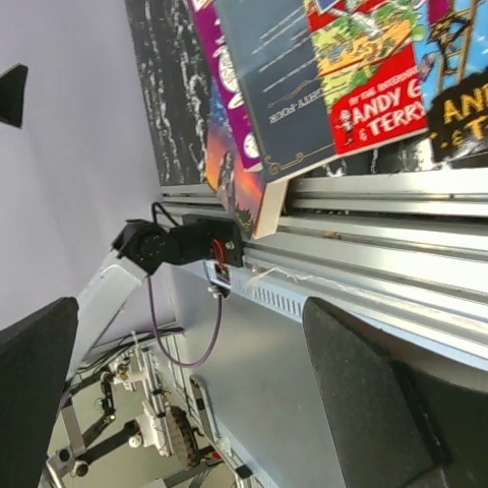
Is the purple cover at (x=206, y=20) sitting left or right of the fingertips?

Right, judging by the image.

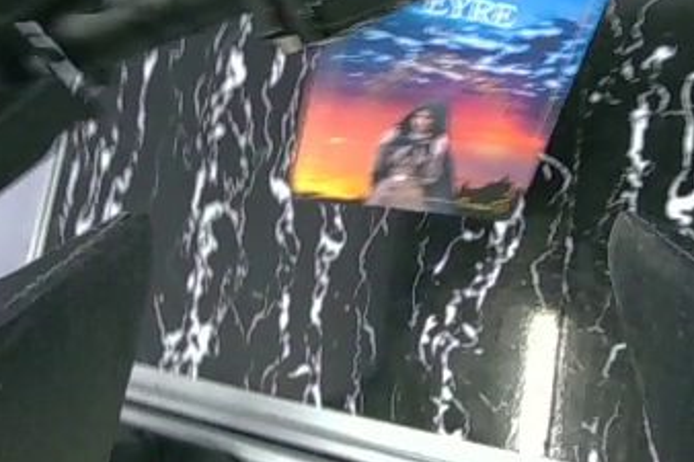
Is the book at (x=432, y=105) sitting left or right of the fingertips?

Right, judging by the image.

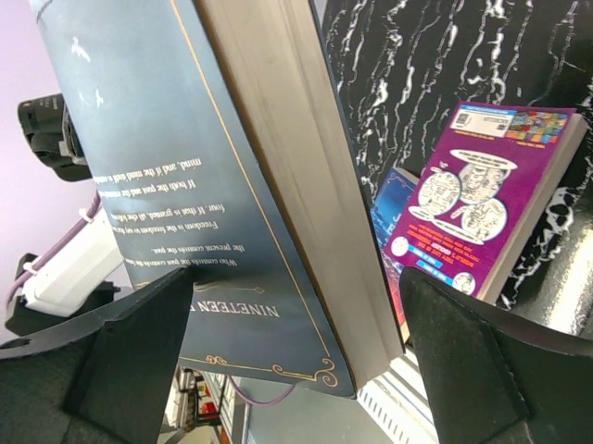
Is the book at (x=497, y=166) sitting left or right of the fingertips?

Right, judging by the image.

